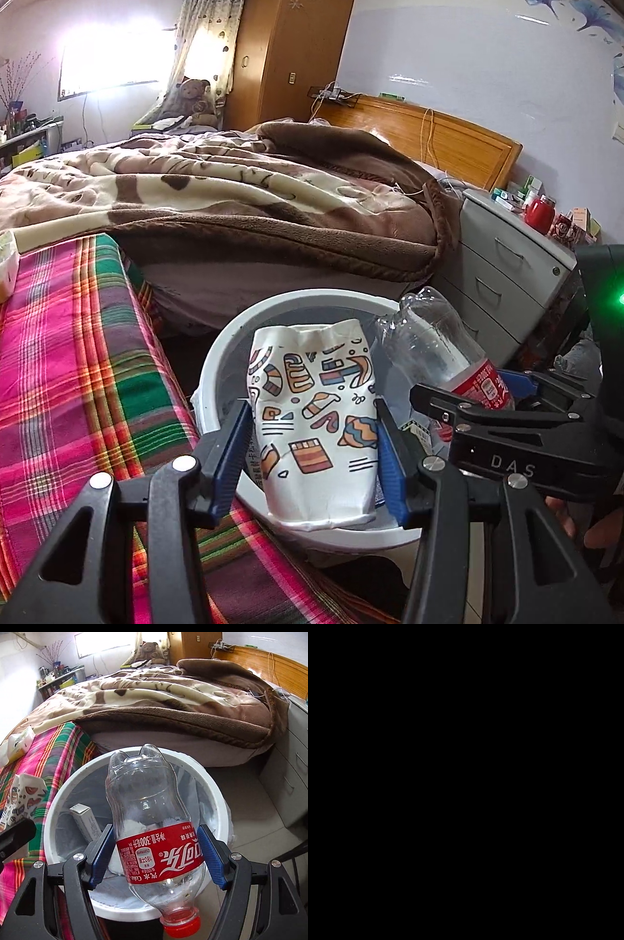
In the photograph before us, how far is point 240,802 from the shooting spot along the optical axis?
2.338 feet

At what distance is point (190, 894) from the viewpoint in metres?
0.08

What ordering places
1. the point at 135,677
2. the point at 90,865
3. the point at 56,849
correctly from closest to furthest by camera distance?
1. the point at 90,865
2. the point at 56,849
3. the point at 135,677

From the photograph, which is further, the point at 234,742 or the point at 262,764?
the point at 262,764

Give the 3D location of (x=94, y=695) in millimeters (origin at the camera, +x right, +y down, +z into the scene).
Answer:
(-332, -505, 666)

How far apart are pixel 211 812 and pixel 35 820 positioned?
26.1 cm

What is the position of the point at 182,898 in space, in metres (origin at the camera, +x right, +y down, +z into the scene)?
(0.018, 0.072, 0.075)

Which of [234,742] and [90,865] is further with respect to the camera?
[234,742]

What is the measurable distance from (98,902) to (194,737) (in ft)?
1.61

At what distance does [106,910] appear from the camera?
0.328 ft

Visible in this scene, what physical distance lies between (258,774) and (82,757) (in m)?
0.99

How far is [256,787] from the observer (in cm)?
75.8

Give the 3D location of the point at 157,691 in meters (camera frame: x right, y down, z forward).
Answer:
(0.015, -0.375, 0.507)

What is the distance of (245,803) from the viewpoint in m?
0.70

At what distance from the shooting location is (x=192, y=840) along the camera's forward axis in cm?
8.9

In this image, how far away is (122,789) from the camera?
0.331 ft

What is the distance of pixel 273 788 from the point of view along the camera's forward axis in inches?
25.79

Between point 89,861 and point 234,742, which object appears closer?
point 89,861

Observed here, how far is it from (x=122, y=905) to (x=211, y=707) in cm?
62.1

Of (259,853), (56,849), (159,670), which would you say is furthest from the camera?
(159,670)

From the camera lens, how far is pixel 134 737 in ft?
1.53

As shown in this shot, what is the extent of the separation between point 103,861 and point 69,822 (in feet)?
0.54
